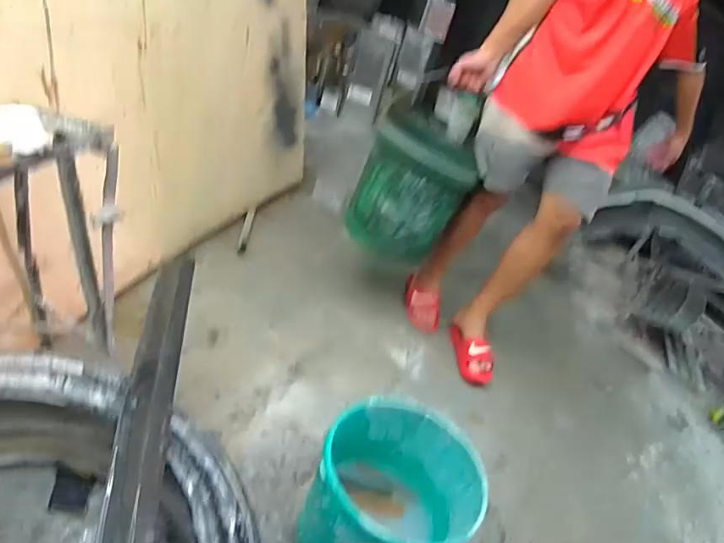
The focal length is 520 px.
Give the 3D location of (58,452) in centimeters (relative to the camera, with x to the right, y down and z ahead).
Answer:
(-52.3, 30.8, 75.4)

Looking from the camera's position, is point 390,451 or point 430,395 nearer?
point 390,451

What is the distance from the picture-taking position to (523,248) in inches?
48.85

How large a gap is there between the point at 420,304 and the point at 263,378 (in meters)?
0.57

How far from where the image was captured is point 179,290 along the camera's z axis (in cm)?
89.2

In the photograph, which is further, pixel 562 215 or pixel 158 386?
pixel 562 215

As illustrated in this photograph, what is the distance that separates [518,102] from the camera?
1.15m

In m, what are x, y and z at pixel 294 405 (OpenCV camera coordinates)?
(-0.145, 0.293, 1.105)

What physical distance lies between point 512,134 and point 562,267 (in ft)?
4.04

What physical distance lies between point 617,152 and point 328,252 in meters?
0.97

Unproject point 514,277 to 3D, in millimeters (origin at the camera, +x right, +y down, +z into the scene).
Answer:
(397, 5, 1311)

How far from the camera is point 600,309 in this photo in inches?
84.25

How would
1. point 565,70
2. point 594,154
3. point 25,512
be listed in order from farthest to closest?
point 594,154 > point 565,70 > point 25,512

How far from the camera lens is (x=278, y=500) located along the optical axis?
0.90m

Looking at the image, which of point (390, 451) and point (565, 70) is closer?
point (390, 451)

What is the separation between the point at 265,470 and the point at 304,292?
65.9cm

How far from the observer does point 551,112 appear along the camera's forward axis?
113.6 cm

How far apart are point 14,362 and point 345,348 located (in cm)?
85.1

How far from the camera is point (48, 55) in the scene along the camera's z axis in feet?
2.64

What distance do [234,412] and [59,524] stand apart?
0.44 metres

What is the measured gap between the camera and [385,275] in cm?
175.3

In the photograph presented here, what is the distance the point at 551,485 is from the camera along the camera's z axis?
1197mm

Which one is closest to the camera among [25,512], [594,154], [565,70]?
[25,512]
